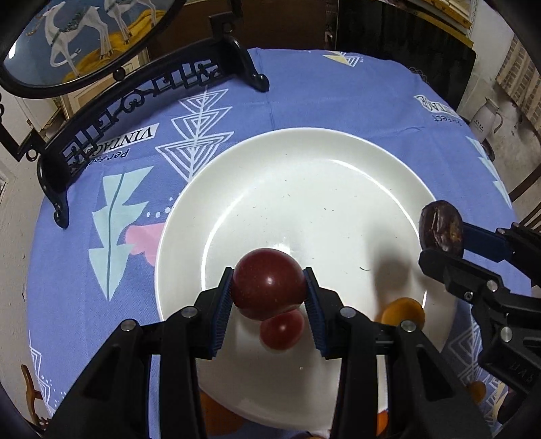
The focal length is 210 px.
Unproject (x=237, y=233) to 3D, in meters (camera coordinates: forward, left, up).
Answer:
(0.173, 0.025, -0.010)

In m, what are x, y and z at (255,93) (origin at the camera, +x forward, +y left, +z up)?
(0.280, 0.018, 0.202)

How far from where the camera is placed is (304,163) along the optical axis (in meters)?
0.19

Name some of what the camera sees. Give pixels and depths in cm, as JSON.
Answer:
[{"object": "white plate", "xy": [304, 162], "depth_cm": 19.4}]

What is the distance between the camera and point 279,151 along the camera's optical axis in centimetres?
18.9

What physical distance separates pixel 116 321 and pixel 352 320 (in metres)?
0.21

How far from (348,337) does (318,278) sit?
0.311 ft

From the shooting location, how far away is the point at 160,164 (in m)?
0.22

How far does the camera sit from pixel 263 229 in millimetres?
175

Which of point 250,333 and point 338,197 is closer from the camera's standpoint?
point 250,333

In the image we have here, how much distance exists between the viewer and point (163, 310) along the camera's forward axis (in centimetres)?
12.2

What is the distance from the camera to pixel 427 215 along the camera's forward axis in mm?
93

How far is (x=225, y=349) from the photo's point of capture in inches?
5.23

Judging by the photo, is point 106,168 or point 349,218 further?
point 106,168

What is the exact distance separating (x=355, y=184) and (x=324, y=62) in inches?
12.93

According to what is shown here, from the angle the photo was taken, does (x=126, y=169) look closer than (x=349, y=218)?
No

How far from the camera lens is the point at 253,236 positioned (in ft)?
0.57

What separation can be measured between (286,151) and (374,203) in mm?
98
